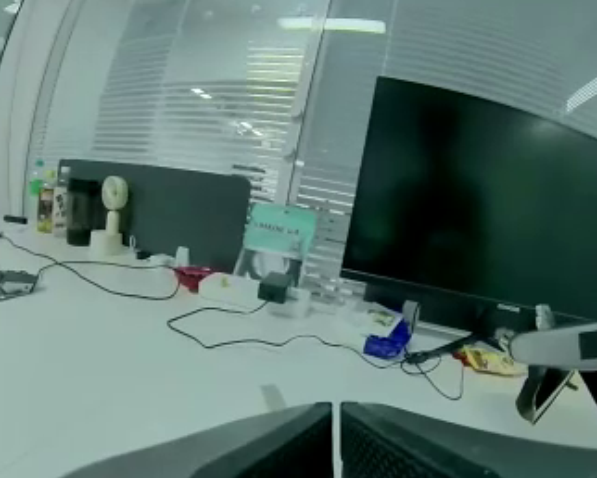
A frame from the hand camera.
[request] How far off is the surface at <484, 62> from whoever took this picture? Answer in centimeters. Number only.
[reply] 53.0
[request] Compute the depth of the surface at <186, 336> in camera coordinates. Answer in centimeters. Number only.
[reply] 37.9
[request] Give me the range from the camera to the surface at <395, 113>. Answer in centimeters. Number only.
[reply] 44.0
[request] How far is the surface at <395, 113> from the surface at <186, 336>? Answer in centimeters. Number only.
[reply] 48.1
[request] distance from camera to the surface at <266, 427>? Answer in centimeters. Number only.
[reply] 7.7
